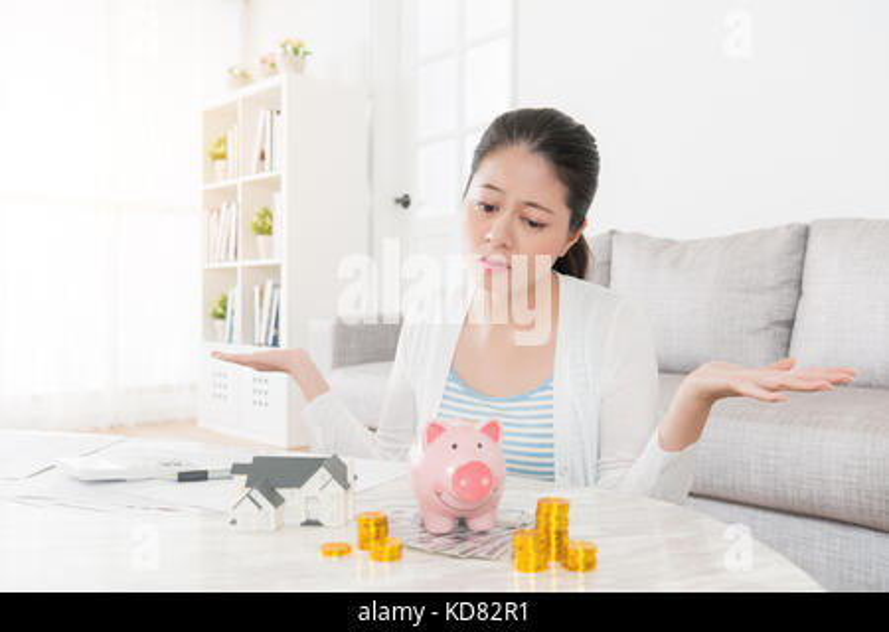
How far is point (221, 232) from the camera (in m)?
3.758
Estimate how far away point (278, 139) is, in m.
3.408
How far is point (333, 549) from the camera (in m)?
0.592
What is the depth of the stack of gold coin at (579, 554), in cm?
56.2
